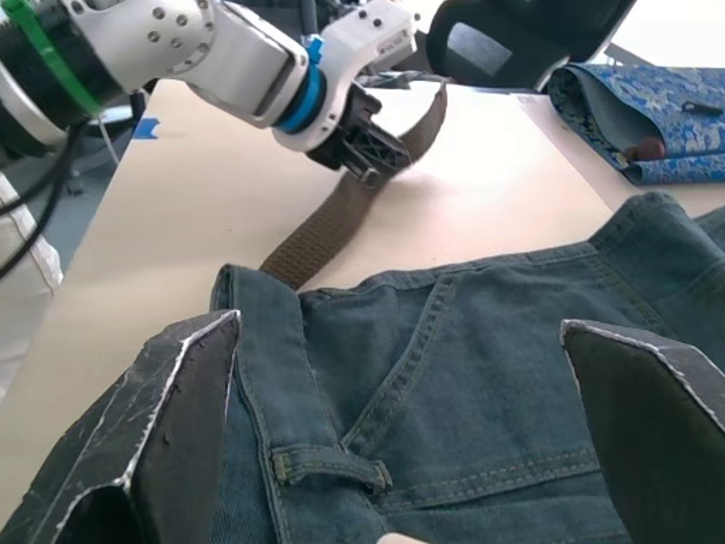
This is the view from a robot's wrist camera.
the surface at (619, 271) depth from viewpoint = 14 inches
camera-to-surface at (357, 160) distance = 15 inches
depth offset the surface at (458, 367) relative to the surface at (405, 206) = -5 inches
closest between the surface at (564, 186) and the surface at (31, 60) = The surface at (31, 60)
